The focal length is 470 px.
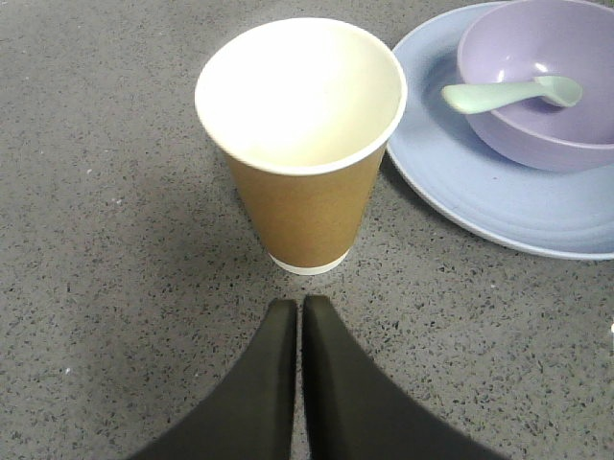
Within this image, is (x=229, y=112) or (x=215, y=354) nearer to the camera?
(x=229, y=112)

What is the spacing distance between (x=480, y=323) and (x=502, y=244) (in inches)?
1.84

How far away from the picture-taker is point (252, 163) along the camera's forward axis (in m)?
0.18

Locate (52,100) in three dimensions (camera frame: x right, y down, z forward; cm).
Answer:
(-20.0, -9.2, 39.2)

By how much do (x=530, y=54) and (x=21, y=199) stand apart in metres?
0.39

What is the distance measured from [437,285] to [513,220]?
0.202 ft

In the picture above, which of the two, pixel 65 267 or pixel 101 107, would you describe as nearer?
pixel 65 267

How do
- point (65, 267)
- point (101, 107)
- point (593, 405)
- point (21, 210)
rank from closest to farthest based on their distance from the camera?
point (593, 405) → point (65, 267) → point (21, 210) → point (101, 107)

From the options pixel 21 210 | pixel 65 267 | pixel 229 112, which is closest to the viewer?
pixel 229 112

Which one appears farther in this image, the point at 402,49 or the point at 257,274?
the point at 402,49

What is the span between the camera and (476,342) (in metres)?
0.27

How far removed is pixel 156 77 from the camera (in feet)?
1.31

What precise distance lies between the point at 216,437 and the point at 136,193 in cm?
29.5

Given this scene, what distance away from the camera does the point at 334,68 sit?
0.761ft

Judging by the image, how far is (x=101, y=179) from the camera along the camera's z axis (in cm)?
34.5

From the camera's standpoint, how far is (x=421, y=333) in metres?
0.27

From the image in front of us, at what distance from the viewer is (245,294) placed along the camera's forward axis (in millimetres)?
291

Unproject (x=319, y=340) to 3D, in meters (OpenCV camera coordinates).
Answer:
(0.005, 0.025, 0.093)

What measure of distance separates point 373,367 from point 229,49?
0.17 m

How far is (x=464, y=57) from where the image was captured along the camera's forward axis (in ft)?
1.01

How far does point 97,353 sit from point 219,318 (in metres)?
0.07

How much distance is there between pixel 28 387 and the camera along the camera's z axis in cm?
26.9

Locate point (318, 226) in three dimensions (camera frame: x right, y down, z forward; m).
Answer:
(0.011, 0.007, 0.227)
